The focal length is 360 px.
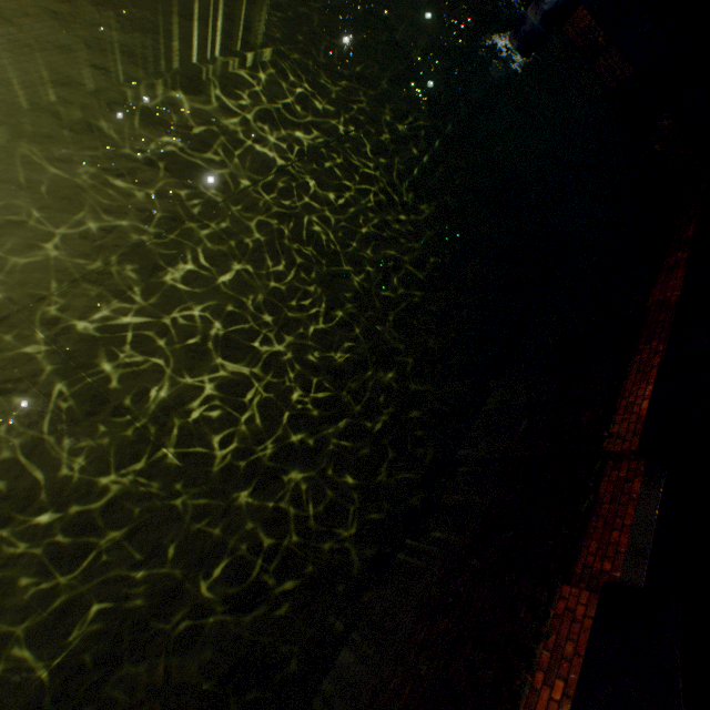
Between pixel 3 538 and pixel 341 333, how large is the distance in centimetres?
654

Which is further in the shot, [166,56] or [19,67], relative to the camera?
[166,56]

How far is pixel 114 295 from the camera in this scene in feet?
21.4

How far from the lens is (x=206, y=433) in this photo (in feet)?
21.4

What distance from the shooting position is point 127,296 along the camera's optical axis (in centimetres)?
662

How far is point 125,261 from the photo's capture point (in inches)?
265

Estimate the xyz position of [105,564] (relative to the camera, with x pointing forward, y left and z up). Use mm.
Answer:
(5469, 3837, -3221)

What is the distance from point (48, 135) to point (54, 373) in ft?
13.5

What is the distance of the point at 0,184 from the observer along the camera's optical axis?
19.0ft

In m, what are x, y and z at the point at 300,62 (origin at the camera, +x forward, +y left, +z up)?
(10.03, 1.55, 8.26)

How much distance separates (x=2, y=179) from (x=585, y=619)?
9.92m

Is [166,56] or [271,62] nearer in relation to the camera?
[166,56]

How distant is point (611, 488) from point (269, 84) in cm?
1090

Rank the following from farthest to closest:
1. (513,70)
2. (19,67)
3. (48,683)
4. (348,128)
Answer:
(348,128) → (513,70) → (19,67) → (48,683)

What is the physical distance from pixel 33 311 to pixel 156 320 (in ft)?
5.87

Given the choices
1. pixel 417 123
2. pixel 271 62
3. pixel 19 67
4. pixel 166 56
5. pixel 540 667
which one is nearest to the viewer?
pixel 540 667

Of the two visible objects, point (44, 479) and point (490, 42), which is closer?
point (44, 479)

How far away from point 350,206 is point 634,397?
7778 millimetres

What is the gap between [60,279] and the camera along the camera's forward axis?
6.09 meters

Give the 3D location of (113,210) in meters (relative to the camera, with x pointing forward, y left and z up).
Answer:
(6.73, 4.57, 2.74)

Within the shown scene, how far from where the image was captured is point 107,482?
575 cm

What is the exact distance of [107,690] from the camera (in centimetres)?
489

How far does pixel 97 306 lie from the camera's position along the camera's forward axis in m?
6.34
